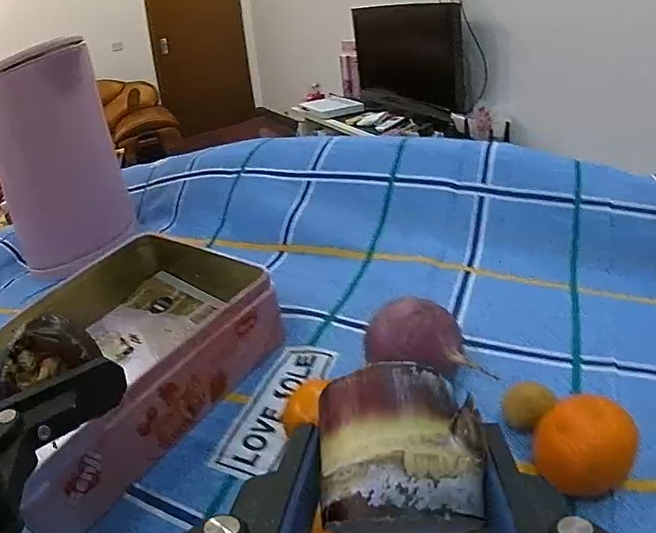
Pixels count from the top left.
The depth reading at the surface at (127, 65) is 3837 millimeters.
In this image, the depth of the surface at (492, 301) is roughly 302 millimeters.
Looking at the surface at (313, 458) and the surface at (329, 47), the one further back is the surface at (329, 47).
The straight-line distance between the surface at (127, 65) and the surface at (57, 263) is 4186 millimeters.
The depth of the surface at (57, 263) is 434 millimeters.
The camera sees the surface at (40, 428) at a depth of 122 millimeters.
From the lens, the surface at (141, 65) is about 3899 millimeters away.
